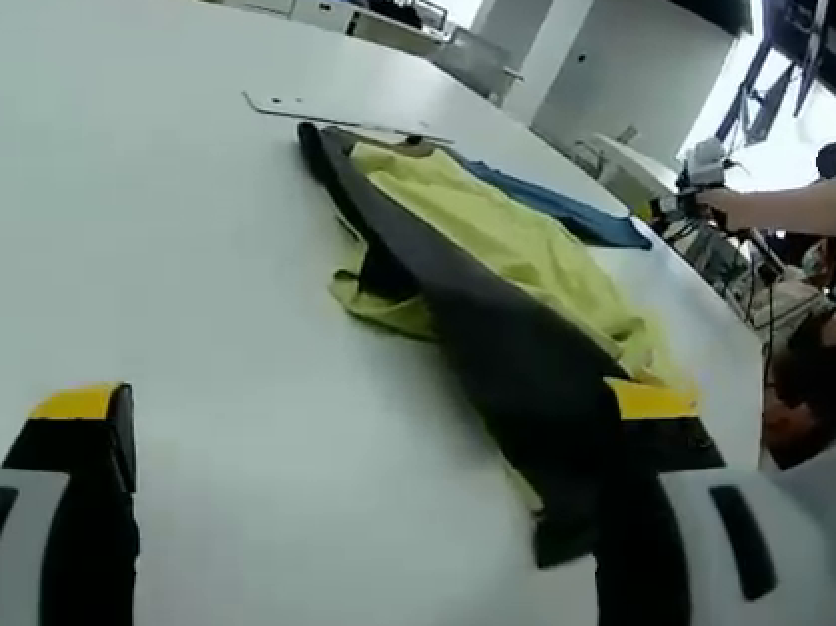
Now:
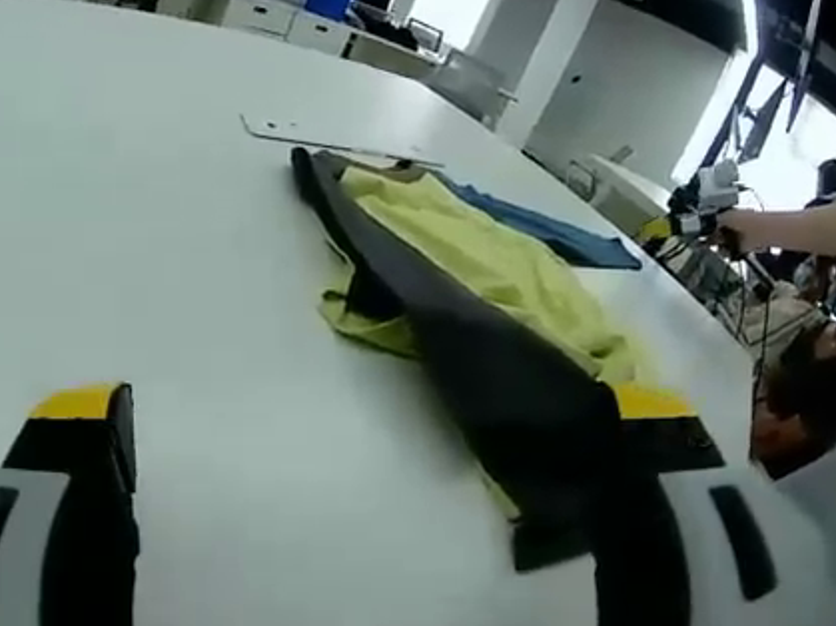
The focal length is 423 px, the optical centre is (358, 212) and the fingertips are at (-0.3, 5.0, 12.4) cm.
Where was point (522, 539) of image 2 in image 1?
[544, 534]
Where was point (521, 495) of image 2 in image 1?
[544, 486]
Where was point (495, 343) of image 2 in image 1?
[514, 324]
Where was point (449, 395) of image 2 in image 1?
[468, 378]
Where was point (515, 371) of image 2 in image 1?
[539, 353]
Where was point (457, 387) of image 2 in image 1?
[479, 371]
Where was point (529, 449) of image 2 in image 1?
[550, 438]
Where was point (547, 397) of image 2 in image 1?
[566, 382]
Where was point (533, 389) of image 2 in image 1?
[558, 372]
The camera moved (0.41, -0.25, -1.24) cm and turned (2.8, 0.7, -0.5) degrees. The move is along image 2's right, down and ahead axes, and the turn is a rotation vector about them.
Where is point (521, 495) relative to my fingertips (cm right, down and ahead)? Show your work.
Same point in image 1: (544, 486)
Lens distortion: too large to triangulate
Estimated depth ≈ 16.0 cm
Right of the camera ≈ 8.0 cm
Down from the camera ≈ 13.8 cm
From the fingertips = (right, down, depth) - fingertips = (8.0, 13.8, 16.0) - (-0.3, 5.0, 12.4) = (8.3, 8.8, 3.6) cm
Is that point where the fingertips would close? no
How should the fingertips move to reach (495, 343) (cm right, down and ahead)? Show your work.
Same point in image 1: (514, 324)
Lens distortion: too large to triangulate
Estimated depth ≈ 20.9 cm
Right of the camera ≈ 7.3 cm
Down from the camera ≈ 7.0 cm
From the fingertips = (right, down, depth) - fingertips = (7.3, 7.0, 20.9) - (-0.3, 5.0, 12.4) = (7.6, 2.0, 8.5) cm
Is that point where the fingertips would close? no
